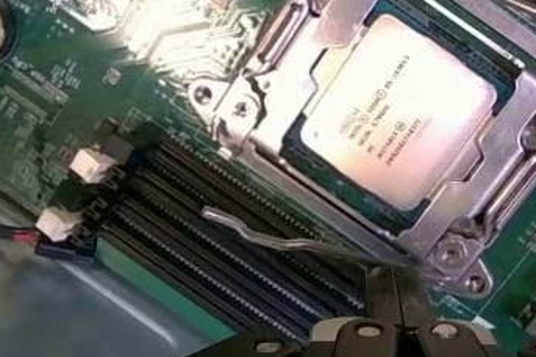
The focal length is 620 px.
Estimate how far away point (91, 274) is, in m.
0.180
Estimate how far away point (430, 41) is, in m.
0.158
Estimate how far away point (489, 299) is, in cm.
17.5
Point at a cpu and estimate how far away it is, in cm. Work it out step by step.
Pixel: (397, 111)
Edges: (351, 179), (443, 47)
Span in pixels = √((443 − 351)² + (179 − 47)²) = 161 px
Physical span ≈ 4.3 cm
Depth = focal length × physical span ÷ span in pixels = 620 × 4.3 ÷ 161 = 16.6 cm
